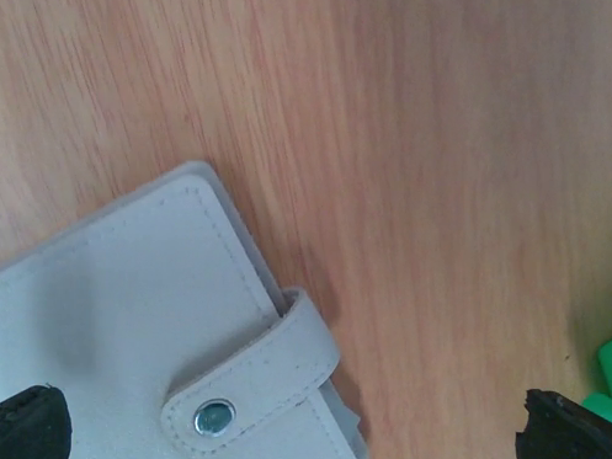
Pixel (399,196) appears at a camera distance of 13.7 centimetres.
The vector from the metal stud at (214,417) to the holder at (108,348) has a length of 3.0 centimetres.
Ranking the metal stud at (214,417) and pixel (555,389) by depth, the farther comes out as pixel (555,389).
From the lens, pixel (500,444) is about 16.3 centimetres away.
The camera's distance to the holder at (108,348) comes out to 10.7 centimetres.
